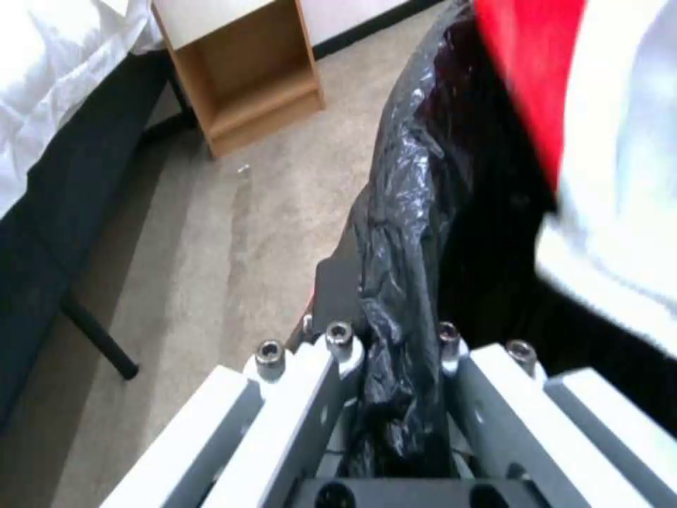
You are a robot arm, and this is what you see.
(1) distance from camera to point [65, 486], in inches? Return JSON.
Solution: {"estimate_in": 22.4}
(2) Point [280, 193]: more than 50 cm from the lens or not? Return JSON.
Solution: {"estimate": true}
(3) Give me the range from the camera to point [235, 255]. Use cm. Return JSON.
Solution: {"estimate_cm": 81.2}
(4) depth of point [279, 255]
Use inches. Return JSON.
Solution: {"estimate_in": 30.1}
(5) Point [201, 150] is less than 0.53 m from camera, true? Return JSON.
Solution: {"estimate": false}
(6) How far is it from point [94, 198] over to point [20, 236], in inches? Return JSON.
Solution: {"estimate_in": 7.5}
